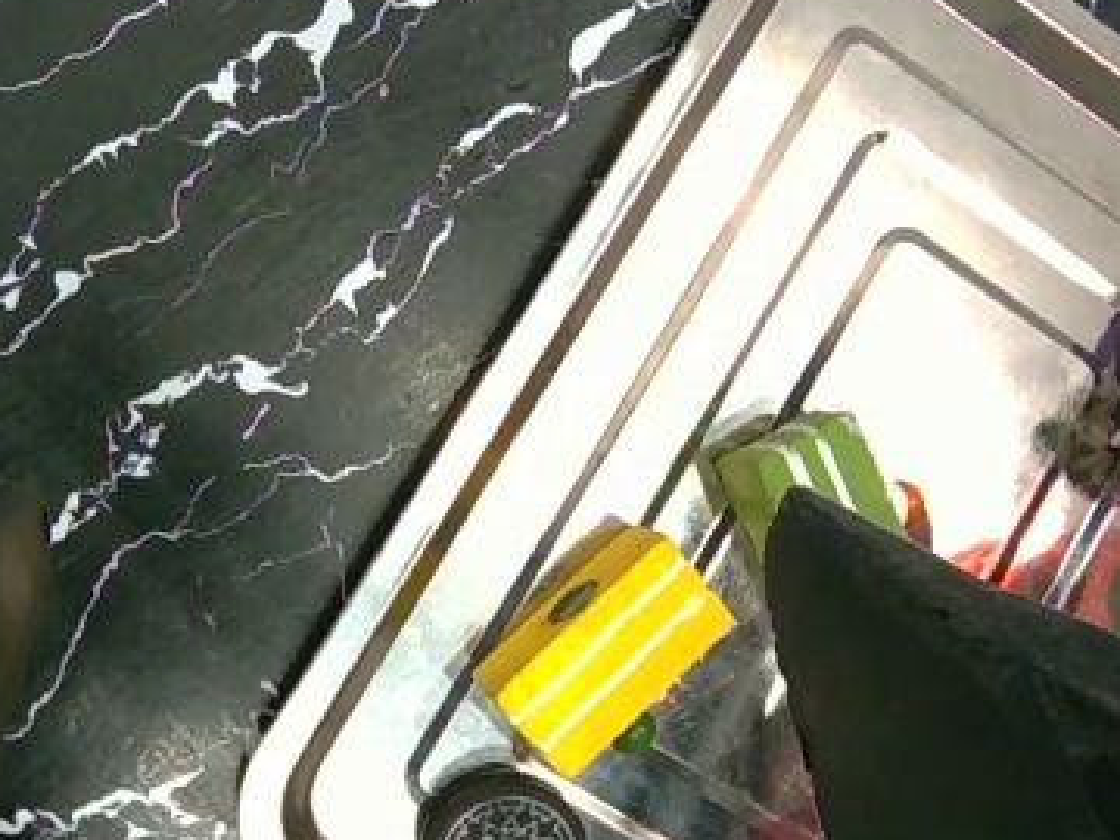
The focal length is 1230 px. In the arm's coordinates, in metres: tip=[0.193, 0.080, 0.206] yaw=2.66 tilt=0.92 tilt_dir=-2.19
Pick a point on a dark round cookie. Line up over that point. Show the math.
Dark round cookie: pixel (502, 835)
Going straight down, the gripper lands at: (283, 456)
Offset right in the picture ~ 0.059 m
Offset up in the picture ~ -0.102 m
Picture right, in the arm's axes = (cos(yaw), sin(yaw)) = (cos(2.66), sin(2.66)) = (-0.886, 0.463)
Picture up, in the arm's axes = (-sin(yaw), cos(yaw)) = (-0.463, -0.886)
Move = offset right * picture right + offset up * picture up = 0.059 * (-0.886, 0.463) + (-0.102) * (-0.463, -0.886) = (-0.005, 0.118) m
New position = tip + move = (0.193, 0.080) + (-0.005, 0.118) = (0.188, 0.198) m
Length of the move = sqrt((-0.005)**2 + 0.118**2) = 0.118 m
Lined up already (within 0.02 m)? 0.118 >= 0.02, so no
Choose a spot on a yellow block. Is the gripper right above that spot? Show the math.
Yellow block: pixel (598, 648)
Going straight down, the gripper lands at: (283, 456)
Offset right in the picture ~ 0.081 m
Offset up in the picture ~ -0.050 m
Picture right, in the arm's axes = (cos(yaw), sin(yaw)) = (cos(2.66), sin(2.66)) = (-0.886, 0.463)
Picture up, in the arm's axes = (-sin(yaw), cos(yaw)) = (-0.463, -0.886)
Move = offset right * picture right + offset up * picture up = 0.081 * (-0.886, 0.463) + (-0.050) * (-0.463, -0.886) = (-0.049, 0.082) m
New position = tip + move = (0.193, 0.080) + (-0.049, 0.082) = (0.144, 0.162) m
Length of the move = sqrt((-0.049)**2 + 0.082**2) = 0.096 m
Lined up (within 0.02 m)? 0.096 >= 0.02, so no
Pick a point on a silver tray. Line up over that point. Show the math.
Silver tray: pixel (894, 182)
Going straight down, the gripper lands at: (283, 456)
Offset right in the picture ~ 0.183 m
Offset up in the picture ~ 0.083 m
Picture right, in the arm's axes = (cos(yaw), sin(yaw)) = (cos(2.66), sin(2.66)) = (-0.886, 0.463)
Picture up, in the arm's axes = (-sin(yaw), cos(yaw)) = (-0.463, -0.886)
Move = offset right * picture right + offset up * picture up = 0.183 * (-0.886, 0.463) + 0.083 * (-0.463, -0.886) = (-0.201, 0.011) m
New position = tip + move = (0.193, 0.080) + (-0.201, 0.011) = (-0.008, 0.091) m
Length of the move = sqrt((-0.201)**2 + 0.011**2) = 0.201 m
Lined up already (within 0.02 m)? 0.201 >= 0.02, so no
